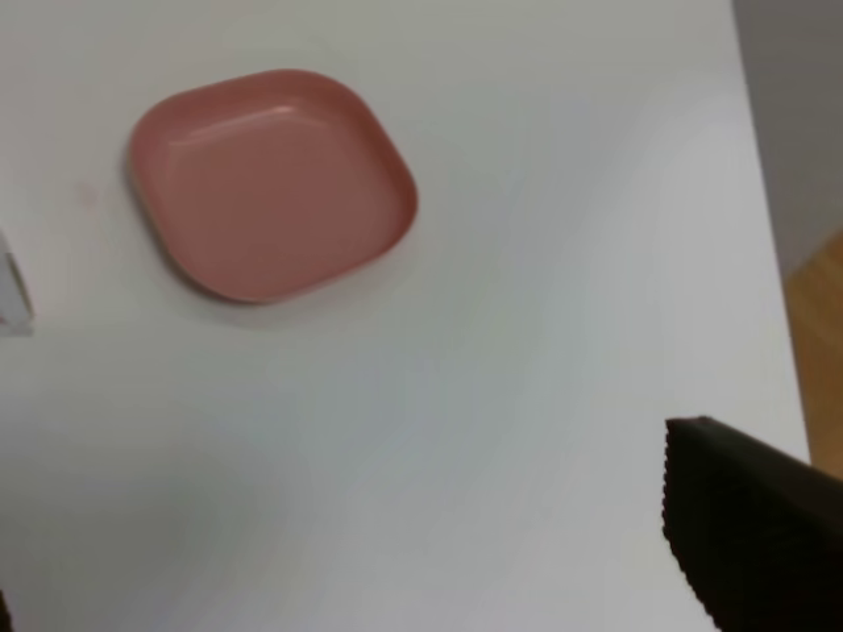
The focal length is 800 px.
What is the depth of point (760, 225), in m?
0.473
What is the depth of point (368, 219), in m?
0.442
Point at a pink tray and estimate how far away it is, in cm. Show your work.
Position in the image: (269, 184)
Edges: (155, 233), (381, 126)
Size in the image = sqrt((381 - 155)**2 + (233 - 126)**2) = 250 px
Actual size ~ 14.1 cm
Distance from the camera = focal length * actual size / size in the image = 800 * 14.1 / 250 = 45.1 cm
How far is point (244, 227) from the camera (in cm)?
42.7
